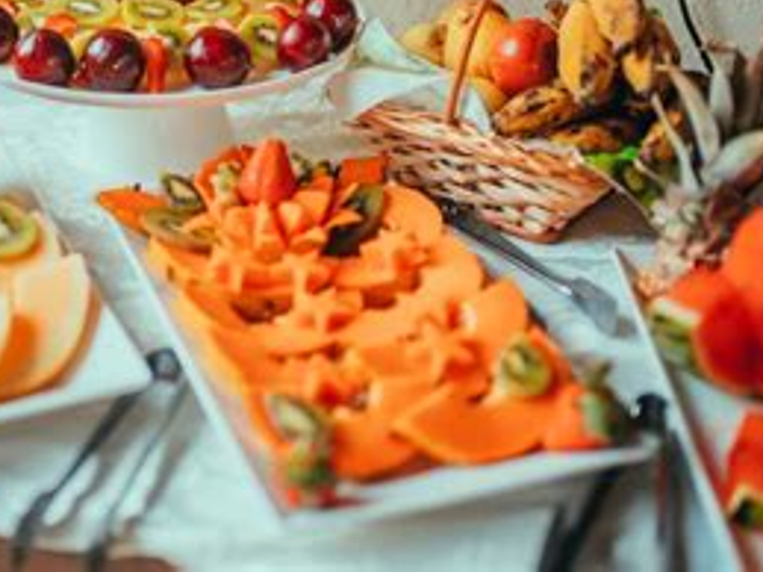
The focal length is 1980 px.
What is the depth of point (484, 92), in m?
1.592
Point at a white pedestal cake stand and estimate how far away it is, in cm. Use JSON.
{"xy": [148, 119], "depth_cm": 162.9}
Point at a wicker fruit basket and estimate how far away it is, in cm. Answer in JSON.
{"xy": [493, 157], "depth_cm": 150.9}
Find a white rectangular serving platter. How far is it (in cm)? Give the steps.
Pixel: (428, 479)
Endpoints: (204, 408), (652, 449)
Size in the image = sqrt((652 - 204)^2 + (449 - 408)^2) = 450 px
Actual size: about 28.1 cm
Depth = focal length * actual size / size in the image = 1980 * 28.1 / 450 = 123.6 cm
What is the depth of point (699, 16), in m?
2.035
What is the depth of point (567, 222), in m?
1.531
